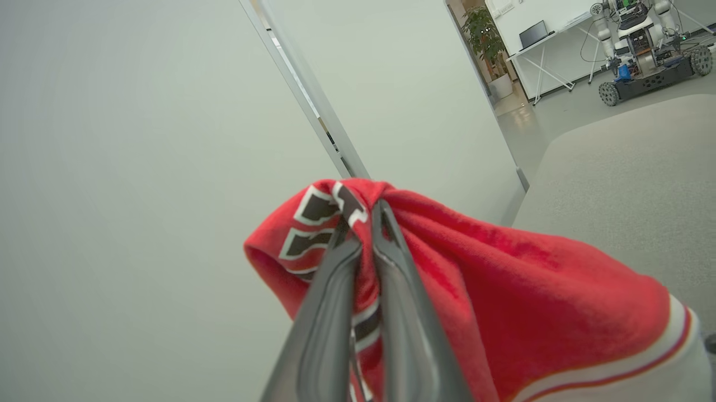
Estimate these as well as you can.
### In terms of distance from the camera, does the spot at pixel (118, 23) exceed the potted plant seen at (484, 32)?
no

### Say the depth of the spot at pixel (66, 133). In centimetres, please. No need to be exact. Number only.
40

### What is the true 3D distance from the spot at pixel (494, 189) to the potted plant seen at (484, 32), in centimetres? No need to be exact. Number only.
350

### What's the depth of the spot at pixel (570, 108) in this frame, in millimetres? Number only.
2227

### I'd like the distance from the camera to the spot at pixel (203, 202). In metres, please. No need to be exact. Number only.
0.52

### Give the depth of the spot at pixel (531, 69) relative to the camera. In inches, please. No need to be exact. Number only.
115

